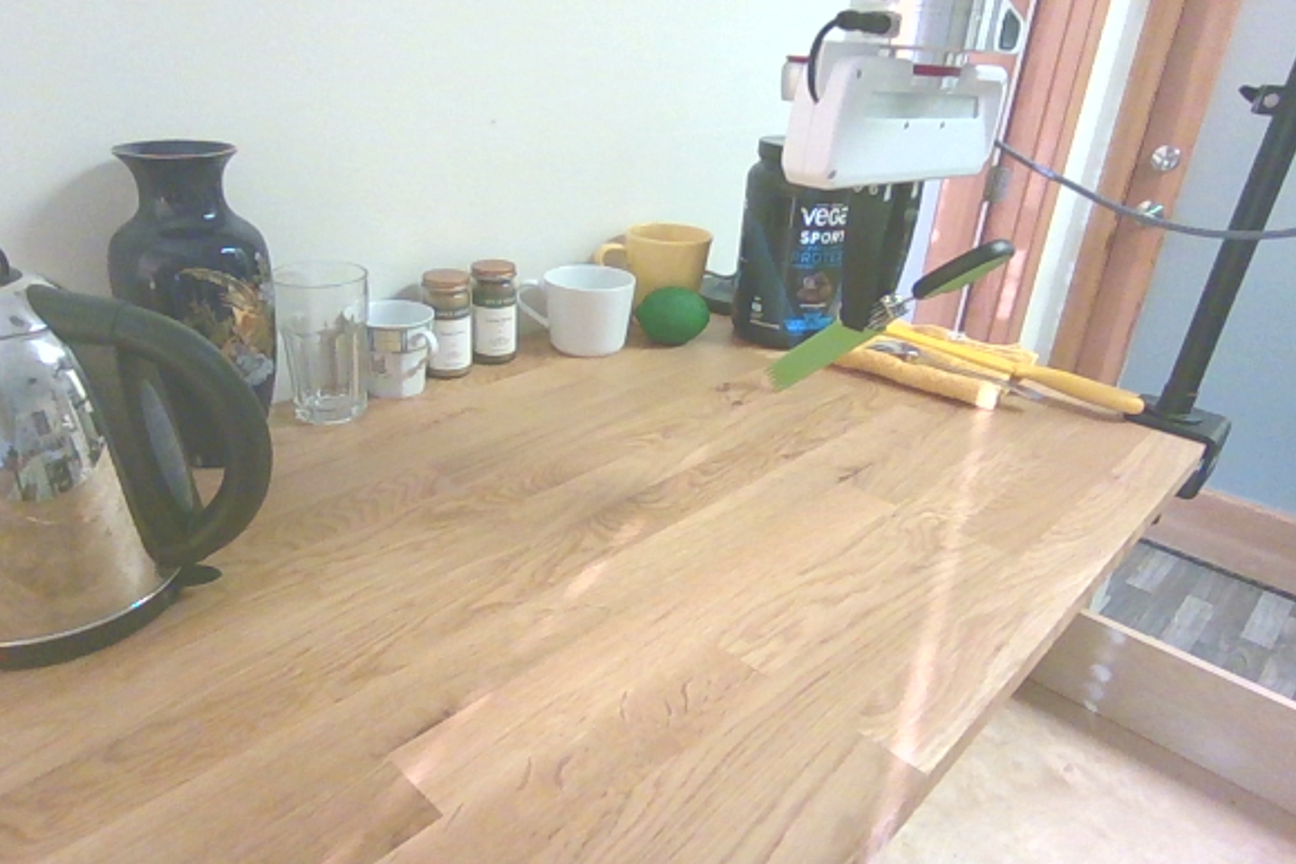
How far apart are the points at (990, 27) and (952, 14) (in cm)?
3.3
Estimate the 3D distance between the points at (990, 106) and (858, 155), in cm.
15.1
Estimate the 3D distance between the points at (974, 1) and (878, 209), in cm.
12.7
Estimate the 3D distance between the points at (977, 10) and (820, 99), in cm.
10.7
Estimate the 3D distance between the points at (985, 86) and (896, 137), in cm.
10.4
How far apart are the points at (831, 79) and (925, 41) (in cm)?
6.7
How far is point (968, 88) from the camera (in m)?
0.572
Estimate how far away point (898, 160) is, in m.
0.542
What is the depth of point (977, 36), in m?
0.508
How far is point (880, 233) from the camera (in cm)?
57.0
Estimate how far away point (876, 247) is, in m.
0.573
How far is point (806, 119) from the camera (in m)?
0.502
